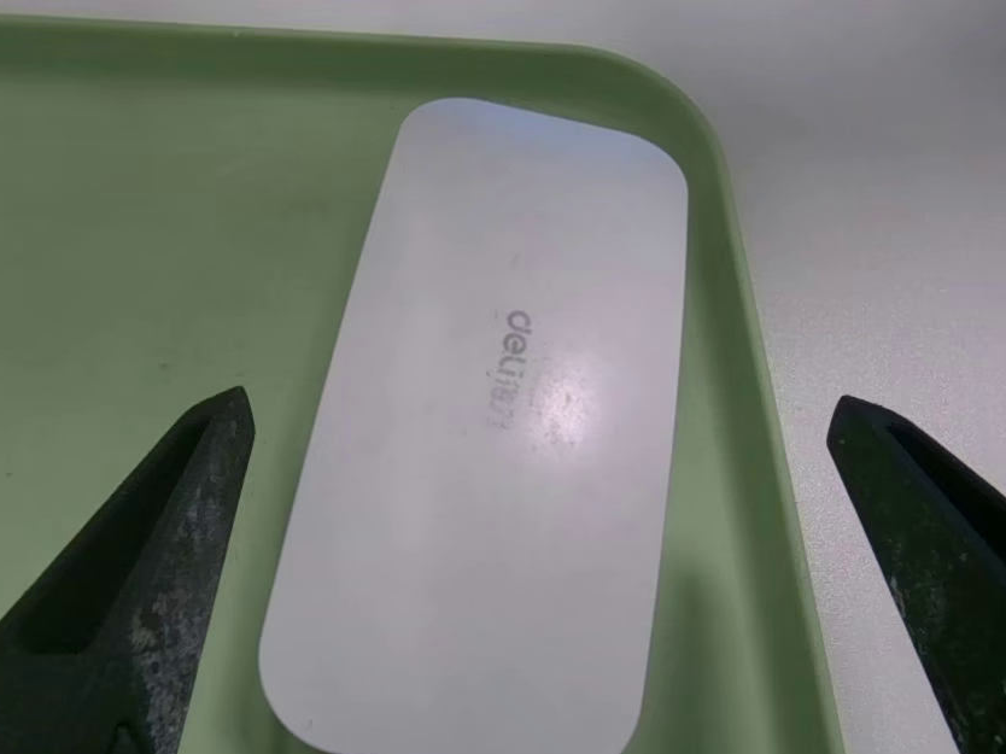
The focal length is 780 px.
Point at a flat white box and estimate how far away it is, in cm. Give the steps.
Location: (486, 446)
Endpoints: (319, 407), (669, 485)
Size in pixels = sqrt((669 - 319)^2 + (485 - 407)^2) = 359 px
Real size: about 6.0 cm
Depth = focal length * real size / size in pixels = 780 * 6.0 / 359 = 13.0 cm
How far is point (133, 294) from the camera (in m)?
0.17
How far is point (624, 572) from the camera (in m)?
0.13
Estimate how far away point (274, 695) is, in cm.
11.8
